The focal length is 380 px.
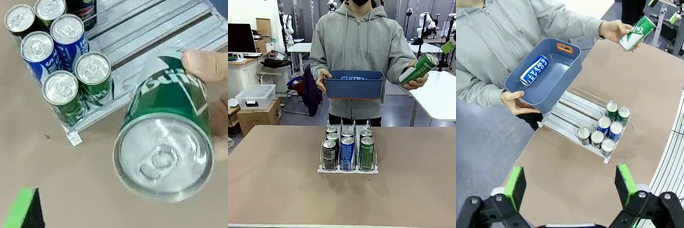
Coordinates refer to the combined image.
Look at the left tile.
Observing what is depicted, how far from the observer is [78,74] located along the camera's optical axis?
528 millimetres

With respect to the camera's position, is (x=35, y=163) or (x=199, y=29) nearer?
(x=35, y=163)

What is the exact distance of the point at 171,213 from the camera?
23.80 inches

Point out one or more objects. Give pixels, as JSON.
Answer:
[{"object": "green can", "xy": [166, 128]}]

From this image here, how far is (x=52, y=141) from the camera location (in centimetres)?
64.9

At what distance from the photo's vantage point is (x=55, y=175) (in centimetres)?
63.2

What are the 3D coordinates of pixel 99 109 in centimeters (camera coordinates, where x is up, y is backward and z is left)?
(0.8, -62.9, 2.6)

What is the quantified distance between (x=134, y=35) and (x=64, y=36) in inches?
7.37

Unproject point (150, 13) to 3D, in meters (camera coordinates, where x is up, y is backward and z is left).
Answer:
(0.196, -0.703, -0.071)

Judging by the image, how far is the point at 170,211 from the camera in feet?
1.983

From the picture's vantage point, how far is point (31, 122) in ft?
2.166

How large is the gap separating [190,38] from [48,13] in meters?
0.273

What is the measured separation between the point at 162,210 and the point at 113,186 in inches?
3.56

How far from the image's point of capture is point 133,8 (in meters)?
0.706

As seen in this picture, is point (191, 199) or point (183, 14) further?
point (183, 14)

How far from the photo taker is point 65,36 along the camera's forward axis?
0.544m

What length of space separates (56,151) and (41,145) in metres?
0.031
